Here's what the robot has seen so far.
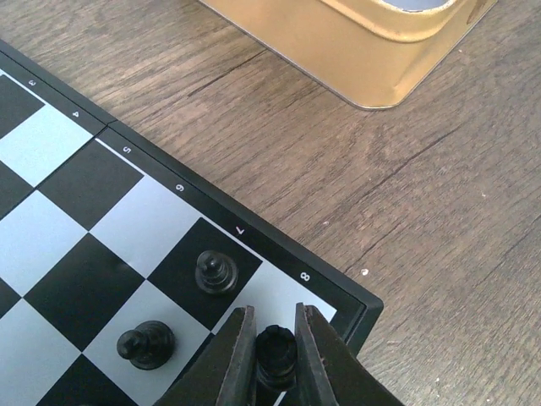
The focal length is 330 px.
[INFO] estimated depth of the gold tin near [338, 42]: 0.16 m
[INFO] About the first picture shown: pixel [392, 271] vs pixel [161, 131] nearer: pixel [392, 271]
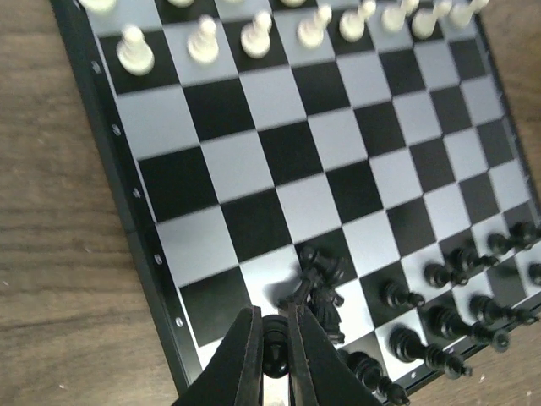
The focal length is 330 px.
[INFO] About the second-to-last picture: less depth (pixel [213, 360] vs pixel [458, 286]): pixel [213, 360]
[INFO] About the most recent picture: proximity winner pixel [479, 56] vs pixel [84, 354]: pixel [84, 354]
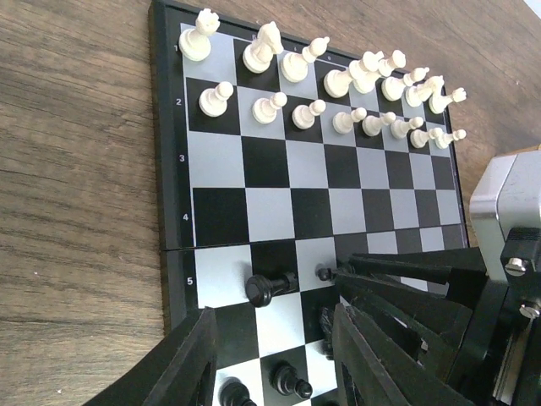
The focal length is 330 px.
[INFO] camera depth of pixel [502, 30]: 0.46 m
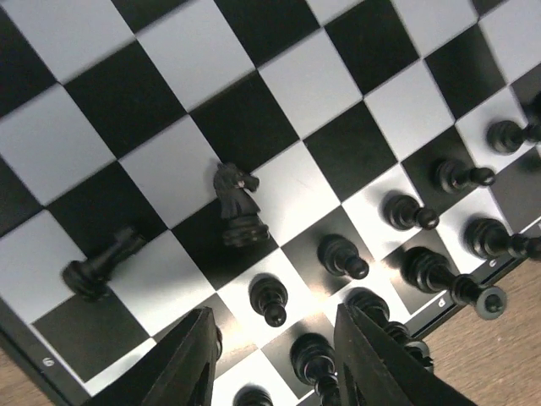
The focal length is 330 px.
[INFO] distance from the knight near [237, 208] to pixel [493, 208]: 0.12 m
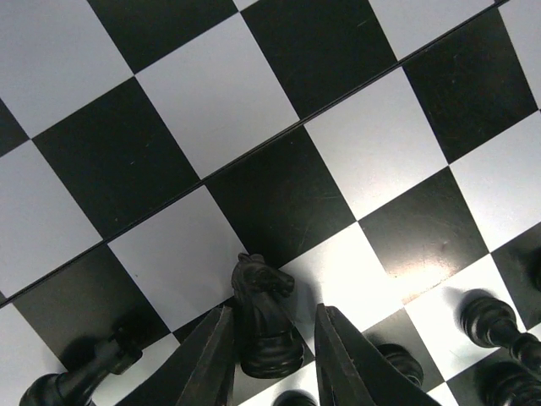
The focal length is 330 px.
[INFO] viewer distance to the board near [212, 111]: 0.09 m
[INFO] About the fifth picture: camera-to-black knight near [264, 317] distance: 0.09 m
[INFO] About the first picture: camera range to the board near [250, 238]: 0.13 m
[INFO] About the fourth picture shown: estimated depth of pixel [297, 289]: 0.14 m
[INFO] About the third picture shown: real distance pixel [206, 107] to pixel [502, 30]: 0.49 m
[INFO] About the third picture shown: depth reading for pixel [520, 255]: 0.11 m
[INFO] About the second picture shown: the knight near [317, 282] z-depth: 0.17 m
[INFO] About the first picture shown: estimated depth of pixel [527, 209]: 0.16 m
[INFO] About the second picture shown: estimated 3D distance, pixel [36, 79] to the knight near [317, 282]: 0.18 m
